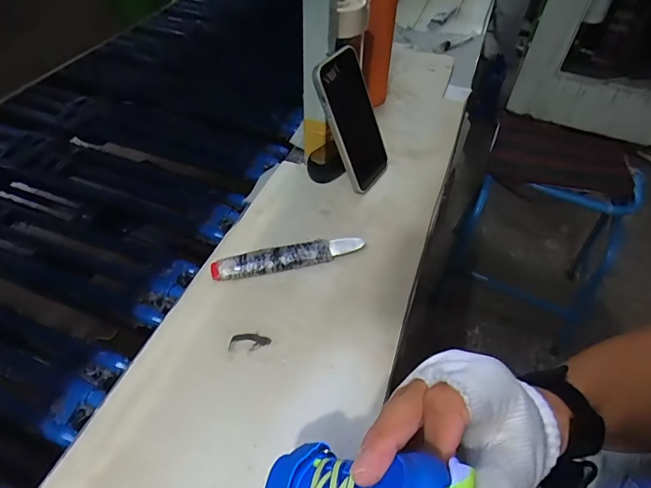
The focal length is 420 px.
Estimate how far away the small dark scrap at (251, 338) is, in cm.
38.7
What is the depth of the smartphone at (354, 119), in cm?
49.6
